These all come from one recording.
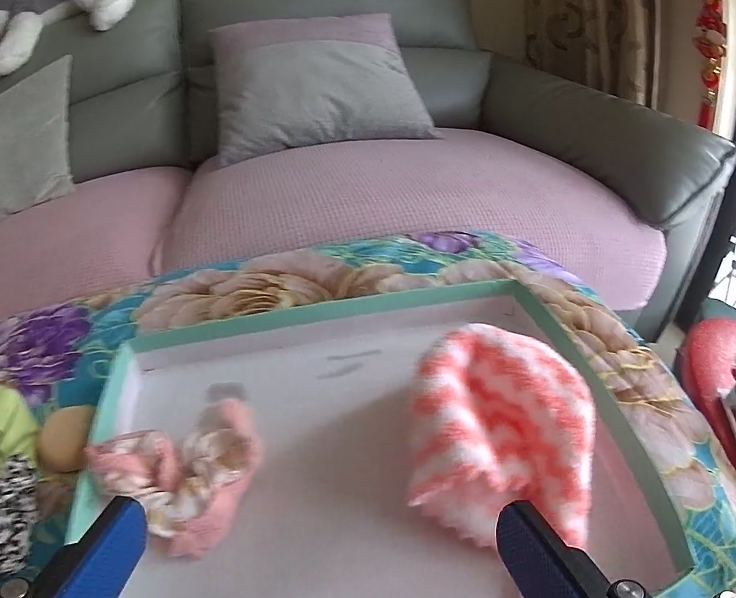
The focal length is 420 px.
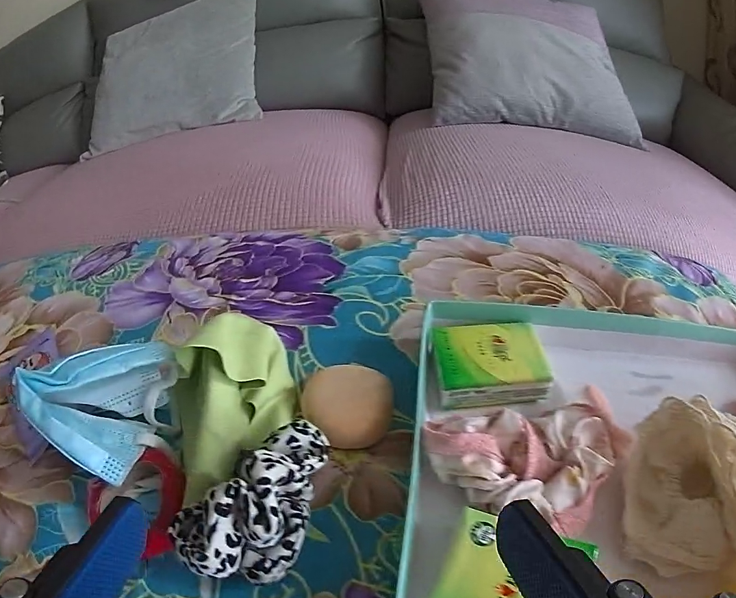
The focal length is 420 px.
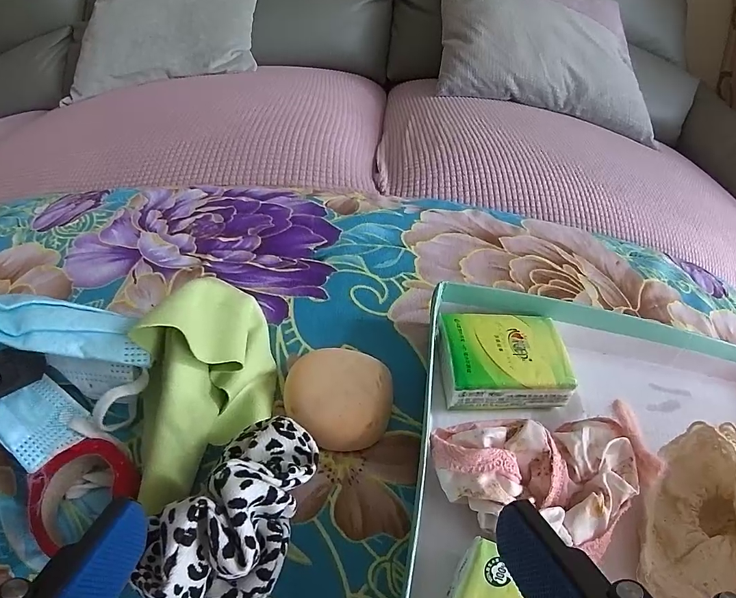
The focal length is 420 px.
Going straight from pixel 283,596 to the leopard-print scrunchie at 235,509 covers 54 millimeters.
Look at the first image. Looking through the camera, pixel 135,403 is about 249 millimeters away.
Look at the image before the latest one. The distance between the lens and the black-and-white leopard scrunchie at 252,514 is 135 millimeters.
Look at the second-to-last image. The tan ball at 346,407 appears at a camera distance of 209 millimeters.
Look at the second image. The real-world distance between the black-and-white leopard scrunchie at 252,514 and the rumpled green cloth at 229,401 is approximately 66 millimeters.
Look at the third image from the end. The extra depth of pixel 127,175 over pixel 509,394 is 575 millimeters.
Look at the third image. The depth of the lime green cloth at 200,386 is 151 millimeters.
